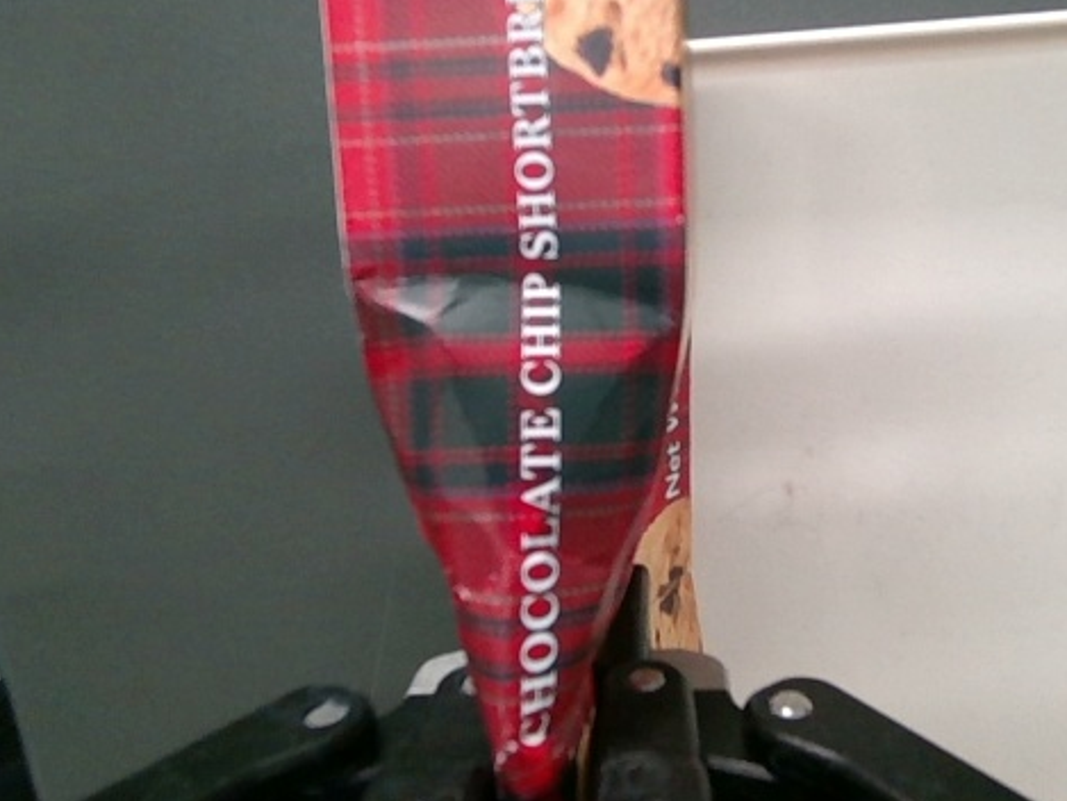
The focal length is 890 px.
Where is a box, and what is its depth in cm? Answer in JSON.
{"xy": [515, 328], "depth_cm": 8.4}
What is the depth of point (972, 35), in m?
0.254
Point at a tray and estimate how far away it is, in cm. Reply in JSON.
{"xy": [1022, 419], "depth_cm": 27.5}
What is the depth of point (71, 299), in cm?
28.2
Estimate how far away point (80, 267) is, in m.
0.280
